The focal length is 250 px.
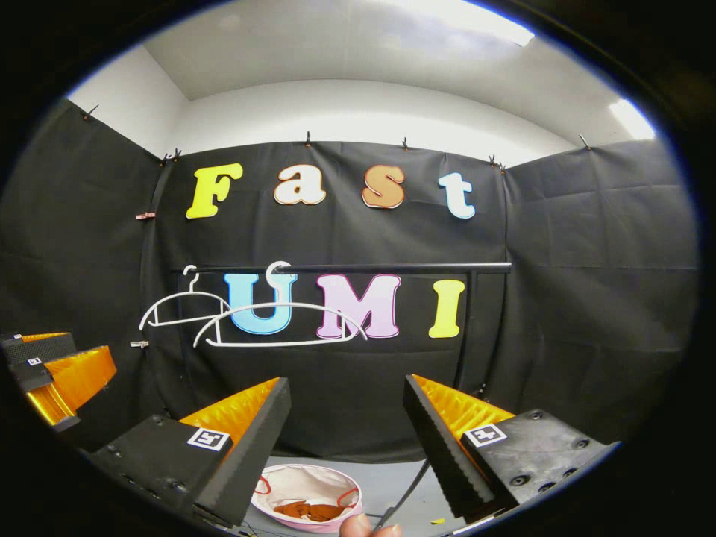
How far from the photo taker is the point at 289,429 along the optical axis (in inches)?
35.10

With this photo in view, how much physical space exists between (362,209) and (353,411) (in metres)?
1.067

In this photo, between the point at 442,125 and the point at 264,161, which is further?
the point at 442,125

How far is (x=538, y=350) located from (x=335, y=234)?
1.144 meters

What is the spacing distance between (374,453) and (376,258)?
47.37 inches

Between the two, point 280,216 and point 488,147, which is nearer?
point 280,216

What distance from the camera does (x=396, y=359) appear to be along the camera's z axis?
0.984m

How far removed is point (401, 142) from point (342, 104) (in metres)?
0.655

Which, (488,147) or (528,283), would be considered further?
(488,147)

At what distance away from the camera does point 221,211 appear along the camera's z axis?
92.7 cm

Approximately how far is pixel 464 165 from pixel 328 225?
2.818 feet

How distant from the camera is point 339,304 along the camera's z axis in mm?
971

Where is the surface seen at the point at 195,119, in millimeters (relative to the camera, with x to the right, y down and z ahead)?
(-1200, -1314, 1142)

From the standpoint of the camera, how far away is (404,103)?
145.0 centimetres

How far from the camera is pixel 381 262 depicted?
1016mm

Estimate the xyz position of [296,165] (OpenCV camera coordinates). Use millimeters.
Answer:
(-286, -564, 1016)

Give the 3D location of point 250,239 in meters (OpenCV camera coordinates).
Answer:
(-0.459, -0.143, 0.947)

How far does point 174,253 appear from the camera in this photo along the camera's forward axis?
869 mm

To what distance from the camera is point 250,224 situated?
95.0 centimetres

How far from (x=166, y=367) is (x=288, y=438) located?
0.742 m

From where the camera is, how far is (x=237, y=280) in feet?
3.014
